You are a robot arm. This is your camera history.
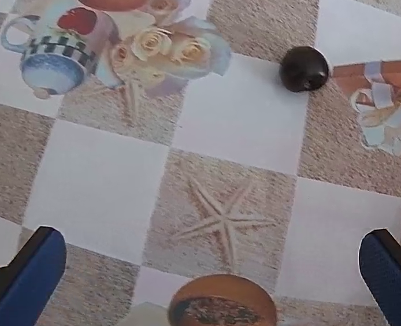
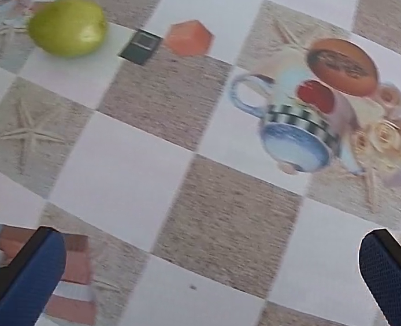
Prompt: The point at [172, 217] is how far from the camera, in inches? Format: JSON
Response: {"estimate_in": 7.5}

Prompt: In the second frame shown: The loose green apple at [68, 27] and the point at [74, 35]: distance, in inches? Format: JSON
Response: {"estimate_in": 0.3}

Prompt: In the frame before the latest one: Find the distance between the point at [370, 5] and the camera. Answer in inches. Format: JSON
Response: {"estimate_in": 7.9}

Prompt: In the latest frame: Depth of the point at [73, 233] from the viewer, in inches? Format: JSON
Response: {"estimate_in": 7.4}

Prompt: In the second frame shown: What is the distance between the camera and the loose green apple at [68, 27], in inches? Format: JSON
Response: {"estimate_in": 7.4}

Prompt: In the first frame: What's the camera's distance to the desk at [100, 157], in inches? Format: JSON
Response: {"estimate_in": 7.1}

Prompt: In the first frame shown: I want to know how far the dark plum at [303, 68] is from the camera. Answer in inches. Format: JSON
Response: {"estimate_in": 6.7}

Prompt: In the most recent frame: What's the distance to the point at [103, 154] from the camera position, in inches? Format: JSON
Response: {"estimate_in": 7.9}

